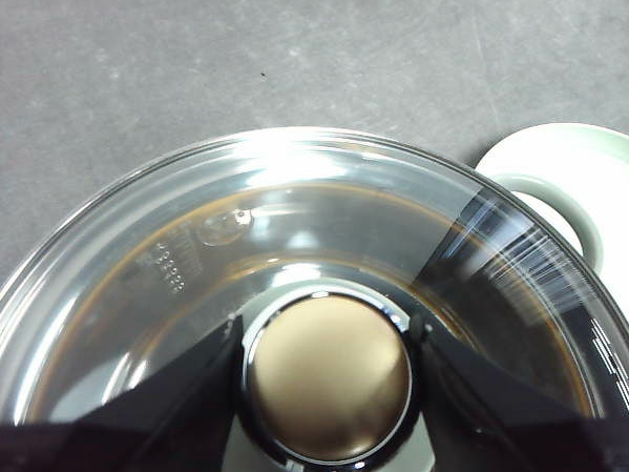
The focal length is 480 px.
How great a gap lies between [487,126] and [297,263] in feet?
0.855

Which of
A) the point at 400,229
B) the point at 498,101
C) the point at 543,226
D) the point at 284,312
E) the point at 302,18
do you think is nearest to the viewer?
the point at 284,312

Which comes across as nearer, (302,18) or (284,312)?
(284,312)

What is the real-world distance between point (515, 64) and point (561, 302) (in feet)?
1.087

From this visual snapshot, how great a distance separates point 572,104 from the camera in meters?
0.427

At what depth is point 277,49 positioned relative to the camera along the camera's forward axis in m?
0.440

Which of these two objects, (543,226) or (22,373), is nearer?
(22,373)

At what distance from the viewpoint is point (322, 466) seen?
106mm

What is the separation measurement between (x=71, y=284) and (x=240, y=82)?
27.7cm

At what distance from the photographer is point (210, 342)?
113 millimetres

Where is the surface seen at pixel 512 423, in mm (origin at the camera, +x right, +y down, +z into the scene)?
(33, 31, 79)

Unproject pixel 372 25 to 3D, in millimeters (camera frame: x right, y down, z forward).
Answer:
(56, -204, 462)

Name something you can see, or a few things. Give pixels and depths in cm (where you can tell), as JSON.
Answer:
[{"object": "knob", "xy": [329, 385], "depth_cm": 11.0}, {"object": "glass", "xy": [170, 268]}]

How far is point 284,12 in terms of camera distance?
464mm

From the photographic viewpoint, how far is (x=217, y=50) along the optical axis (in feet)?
1.428

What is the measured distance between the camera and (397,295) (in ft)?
0.739

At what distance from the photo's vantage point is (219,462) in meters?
0.115

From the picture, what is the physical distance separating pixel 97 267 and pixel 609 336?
201 millimetres
